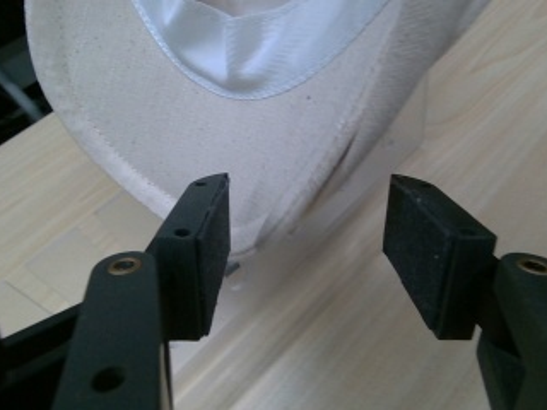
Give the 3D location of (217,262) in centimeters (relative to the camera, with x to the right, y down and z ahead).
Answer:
(-1.4, 1.4, 9.4)

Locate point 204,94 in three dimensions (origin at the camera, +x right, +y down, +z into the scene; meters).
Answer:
(-0.032, -0.050, 0.171)

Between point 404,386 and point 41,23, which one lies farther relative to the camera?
point 404,386

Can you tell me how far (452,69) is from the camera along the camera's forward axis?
0.950 feet

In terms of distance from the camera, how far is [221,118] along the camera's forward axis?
0.556ft

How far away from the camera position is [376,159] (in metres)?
0.228

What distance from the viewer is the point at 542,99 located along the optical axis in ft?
0.806

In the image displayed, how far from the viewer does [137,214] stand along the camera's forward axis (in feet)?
0.676

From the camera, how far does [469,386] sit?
0.523 ft

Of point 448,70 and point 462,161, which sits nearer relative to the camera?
point 462,161

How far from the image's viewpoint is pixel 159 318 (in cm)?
6.1

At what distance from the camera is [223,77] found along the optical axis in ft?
0.568

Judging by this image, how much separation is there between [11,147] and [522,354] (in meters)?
0.462

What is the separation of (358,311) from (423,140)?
12.6 cm

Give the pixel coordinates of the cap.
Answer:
(265, 128)

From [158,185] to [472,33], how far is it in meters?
0.300

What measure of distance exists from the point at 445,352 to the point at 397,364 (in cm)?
2.3

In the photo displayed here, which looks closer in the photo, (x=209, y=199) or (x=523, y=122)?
(x=209, y=199)
